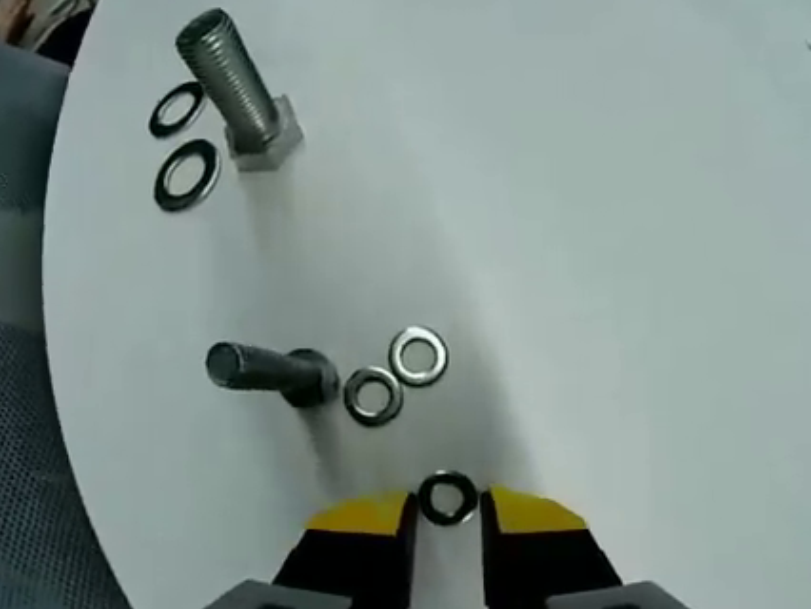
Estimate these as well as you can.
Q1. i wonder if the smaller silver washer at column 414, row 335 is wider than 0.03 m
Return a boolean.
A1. false

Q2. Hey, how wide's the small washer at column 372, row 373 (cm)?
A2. 1.9

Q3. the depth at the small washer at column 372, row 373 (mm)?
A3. 129

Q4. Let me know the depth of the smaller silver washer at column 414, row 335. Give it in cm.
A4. 13.2

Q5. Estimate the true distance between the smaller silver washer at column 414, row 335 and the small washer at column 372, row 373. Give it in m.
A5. 0.018

